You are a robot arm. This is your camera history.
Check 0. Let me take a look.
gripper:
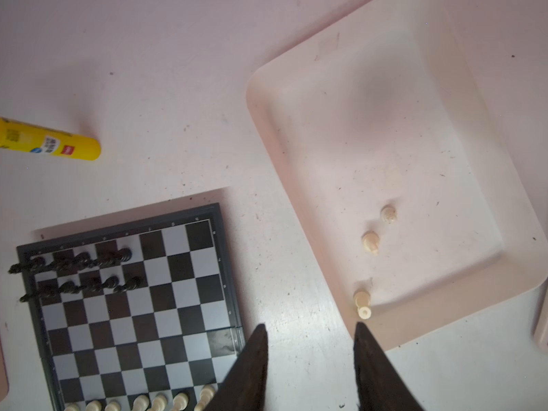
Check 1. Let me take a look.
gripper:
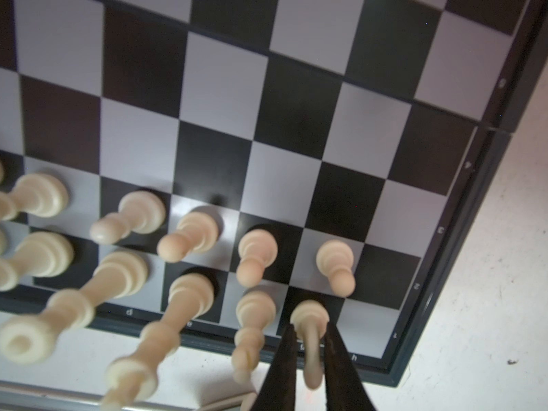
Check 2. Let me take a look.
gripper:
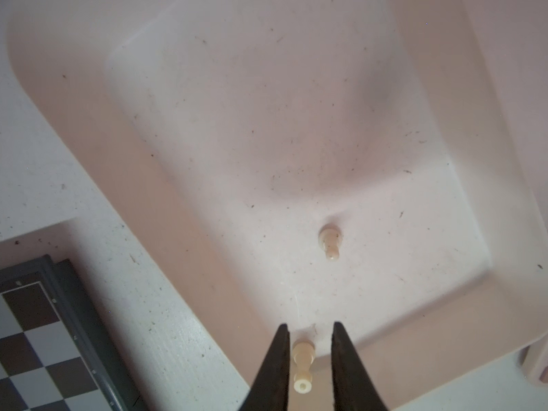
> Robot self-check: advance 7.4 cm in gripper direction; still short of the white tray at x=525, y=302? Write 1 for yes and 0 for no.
0
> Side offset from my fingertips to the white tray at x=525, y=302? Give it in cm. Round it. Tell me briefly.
Probably 14 cm to the right.
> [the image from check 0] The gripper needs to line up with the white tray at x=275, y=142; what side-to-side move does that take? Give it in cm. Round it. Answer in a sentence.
I'd say 3 cm to the left.
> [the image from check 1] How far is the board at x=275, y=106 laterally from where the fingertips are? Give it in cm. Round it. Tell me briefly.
1 cm to the left or so.
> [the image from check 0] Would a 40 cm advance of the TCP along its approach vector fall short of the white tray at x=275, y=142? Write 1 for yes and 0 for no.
0
